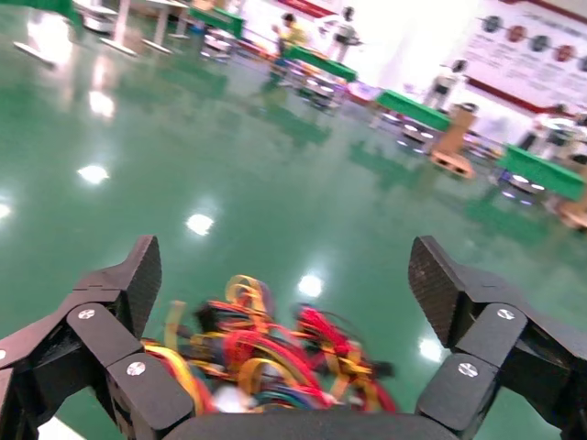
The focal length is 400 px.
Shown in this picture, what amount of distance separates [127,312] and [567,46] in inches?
185.75

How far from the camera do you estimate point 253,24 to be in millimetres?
4410

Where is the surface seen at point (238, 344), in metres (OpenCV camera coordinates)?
(-0.043, 0.097, 0.307)

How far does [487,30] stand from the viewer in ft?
12.747

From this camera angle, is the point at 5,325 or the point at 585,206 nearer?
the point at 5,325

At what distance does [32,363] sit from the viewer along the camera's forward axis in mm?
83

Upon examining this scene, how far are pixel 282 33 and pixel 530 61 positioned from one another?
7.927ft

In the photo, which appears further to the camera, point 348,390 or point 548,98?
point 548,98

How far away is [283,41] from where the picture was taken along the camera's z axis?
14.313 feet

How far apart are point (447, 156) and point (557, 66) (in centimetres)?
142.1

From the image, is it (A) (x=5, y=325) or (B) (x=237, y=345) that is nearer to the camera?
(B) (x=237, y=345)

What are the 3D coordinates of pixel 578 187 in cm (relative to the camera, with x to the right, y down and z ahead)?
(243.0, -27.8, 363.2)

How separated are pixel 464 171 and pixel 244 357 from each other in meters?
3.656

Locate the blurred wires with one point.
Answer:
(261, 353)

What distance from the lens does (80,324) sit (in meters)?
0.091

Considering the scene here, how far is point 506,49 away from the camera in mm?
3908

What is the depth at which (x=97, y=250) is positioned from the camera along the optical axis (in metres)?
1.529

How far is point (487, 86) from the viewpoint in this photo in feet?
13.188
